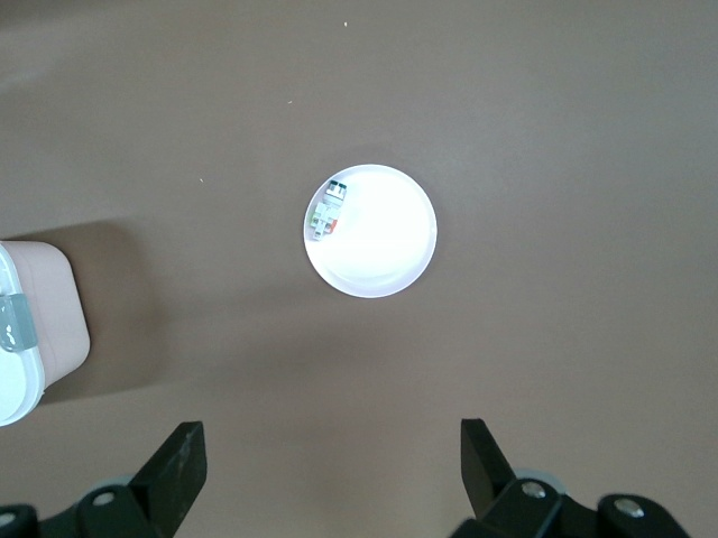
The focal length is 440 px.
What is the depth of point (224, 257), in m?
0.631
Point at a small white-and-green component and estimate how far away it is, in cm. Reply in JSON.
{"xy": [329, 209], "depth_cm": 58.3}
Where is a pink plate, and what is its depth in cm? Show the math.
Pixel: (386, 248)
Edges: (303, 232), (436, 232)
Size in pixels = 436 - 303 = 133 px
True size: about 18.5 cm
Depth = focal length * true size / size in pixels = 440 * 18.5 / 133 = 61.2 cm
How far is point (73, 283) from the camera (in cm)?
62.9
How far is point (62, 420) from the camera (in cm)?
67.1
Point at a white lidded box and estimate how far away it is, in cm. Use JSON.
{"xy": [33, 324], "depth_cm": 50.4}
